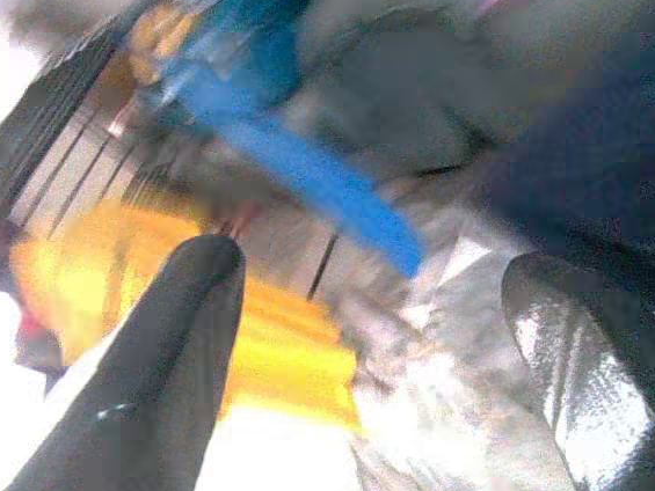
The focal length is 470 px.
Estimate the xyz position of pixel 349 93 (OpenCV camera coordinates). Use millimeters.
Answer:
(48, -335, 1024)

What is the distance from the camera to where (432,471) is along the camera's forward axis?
90.2cm

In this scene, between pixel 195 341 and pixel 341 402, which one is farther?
pixel 341 402

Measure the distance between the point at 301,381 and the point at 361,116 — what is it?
593 mm

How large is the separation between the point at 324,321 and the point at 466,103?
0.557 meters

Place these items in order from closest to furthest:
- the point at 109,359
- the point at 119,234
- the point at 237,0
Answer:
the point at 109,359
the point at 119,234
the point at 237,0

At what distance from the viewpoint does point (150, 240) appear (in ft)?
2.818

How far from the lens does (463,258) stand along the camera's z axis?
1.074 metres

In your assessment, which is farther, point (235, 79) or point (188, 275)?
point (235, 79)

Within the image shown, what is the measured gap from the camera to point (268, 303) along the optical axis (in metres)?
0.952

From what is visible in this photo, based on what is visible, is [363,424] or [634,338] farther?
[363,424]

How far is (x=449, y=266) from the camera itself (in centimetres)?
109.5

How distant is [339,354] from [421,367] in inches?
7.82

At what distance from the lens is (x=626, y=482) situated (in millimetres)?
61

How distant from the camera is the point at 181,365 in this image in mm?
64

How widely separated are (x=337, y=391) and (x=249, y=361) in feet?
0.691

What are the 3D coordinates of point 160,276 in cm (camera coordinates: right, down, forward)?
(-2.7, 0.5, 7.9)

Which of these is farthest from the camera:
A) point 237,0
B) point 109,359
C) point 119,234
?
point 237,0

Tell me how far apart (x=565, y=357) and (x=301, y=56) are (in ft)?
3.304

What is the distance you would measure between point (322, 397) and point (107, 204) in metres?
0.526

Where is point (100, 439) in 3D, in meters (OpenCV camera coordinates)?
(-0.026, 0.023, 0.056)

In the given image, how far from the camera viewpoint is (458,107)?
96.9 cm

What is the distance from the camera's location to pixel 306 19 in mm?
960
